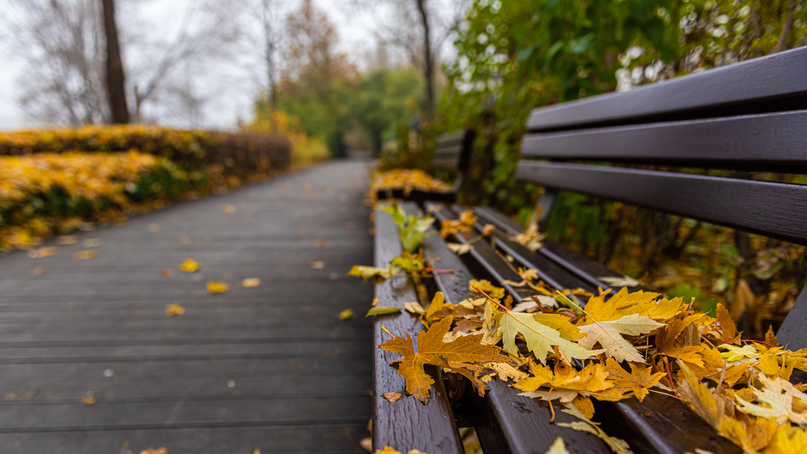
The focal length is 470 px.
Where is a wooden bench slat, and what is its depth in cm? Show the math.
Position in the image: (386, 377)
Edges: (377, 210), (420, 450)
Size in pixels = √((420 − 377)² + (450 − 210)²) = 244 px
True size ≈ 35.8 cm
Distance from the camera = focal length × true size / size in pixels = 470 × 35.8 / 244 = 69.0 cm
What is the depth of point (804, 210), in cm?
83.3
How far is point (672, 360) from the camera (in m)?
0.739
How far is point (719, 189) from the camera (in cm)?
99.0
